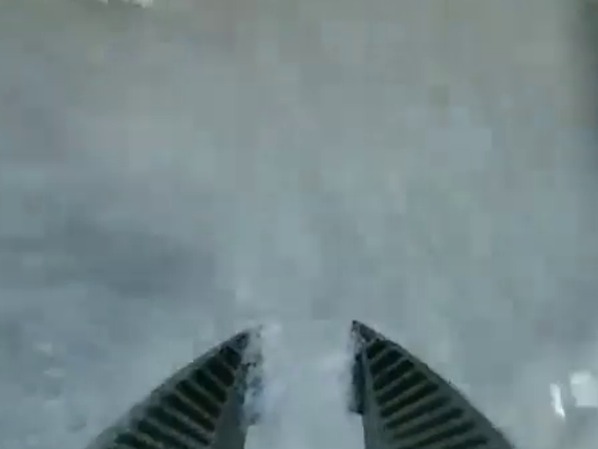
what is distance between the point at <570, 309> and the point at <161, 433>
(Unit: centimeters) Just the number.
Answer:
17.8
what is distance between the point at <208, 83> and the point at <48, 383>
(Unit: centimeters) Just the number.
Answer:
15.3
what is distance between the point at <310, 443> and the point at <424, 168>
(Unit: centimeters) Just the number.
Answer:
12.1
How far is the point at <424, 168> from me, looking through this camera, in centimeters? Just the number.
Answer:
25.5
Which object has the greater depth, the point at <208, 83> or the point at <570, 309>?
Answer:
point at <208, 83>
